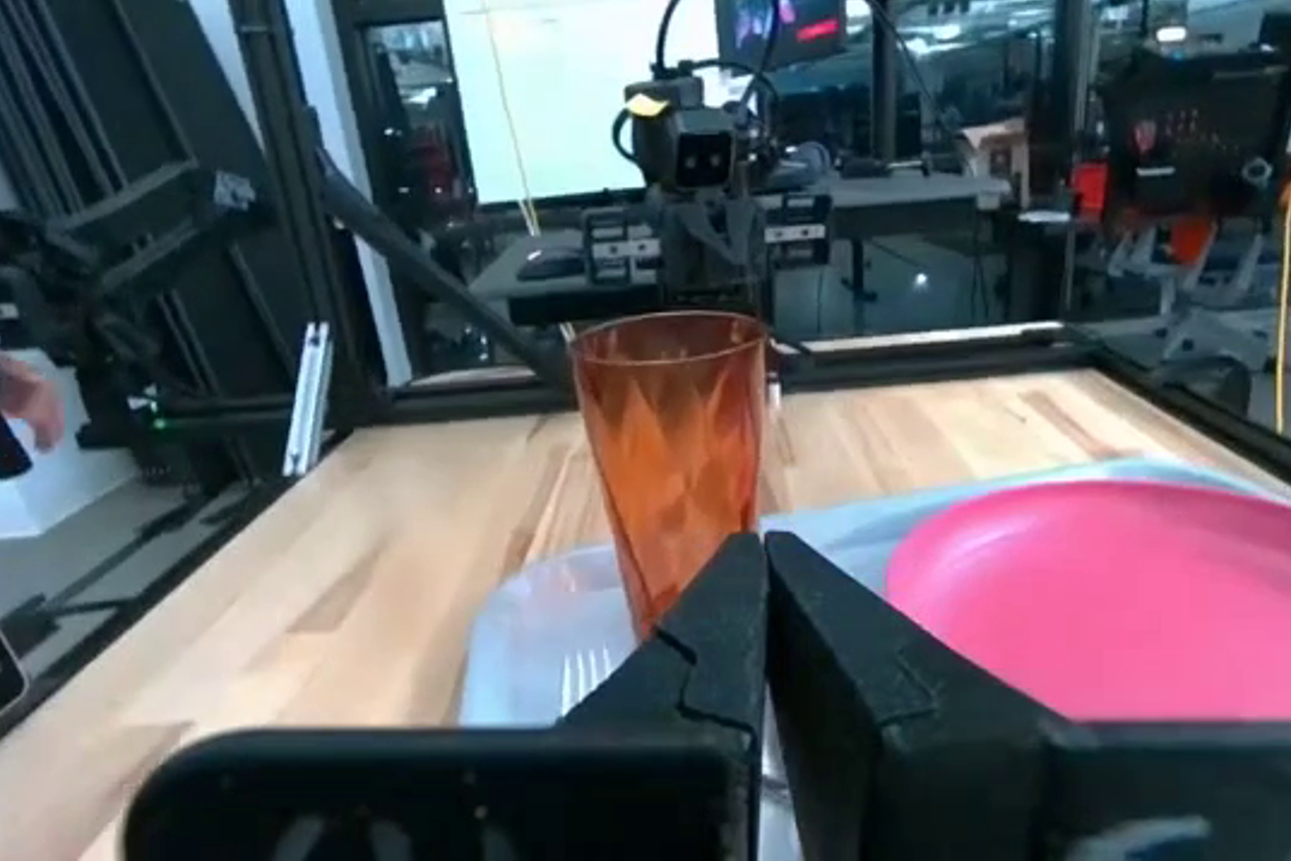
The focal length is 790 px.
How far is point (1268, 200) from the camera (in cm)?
215.2
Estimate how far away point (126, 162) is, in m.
2.301
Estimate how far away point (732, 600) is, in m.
0.082
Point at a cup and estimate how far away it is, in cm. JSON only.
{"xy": [669, 460], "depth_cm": 32.2}
